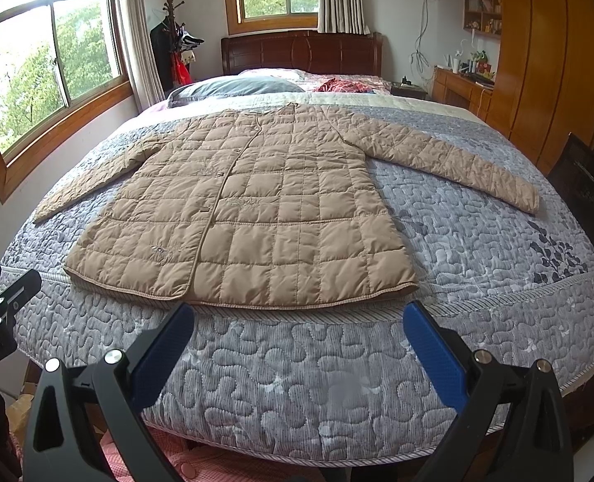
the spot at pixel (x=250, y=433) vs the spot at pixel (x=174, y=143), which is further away spot at pixel (x=174, y=143)
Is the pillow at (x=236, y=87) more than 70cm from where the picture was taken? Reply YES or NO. YES
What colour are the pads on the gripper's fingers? Dark blue
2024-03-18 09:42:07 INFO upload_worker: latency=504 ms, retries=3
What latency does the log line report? 504 ms
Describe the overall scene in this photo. A bedroom is seen through a wide-angle camera, with a quilted garment spread out flat on a large bed. Two dark gripper arms with blue pads reach in from the bottom of the view. Windows with greenery outside are on the left and at the back, and wooden furniture stands on the right.
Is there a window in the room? Yes, there is a window in the room.
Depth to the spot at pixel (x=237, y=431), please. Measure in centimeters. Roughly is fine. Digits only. 17
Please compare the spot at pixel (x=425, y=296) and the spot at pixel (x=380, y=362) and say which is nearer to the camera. spot at pixel (x=380, y=362)
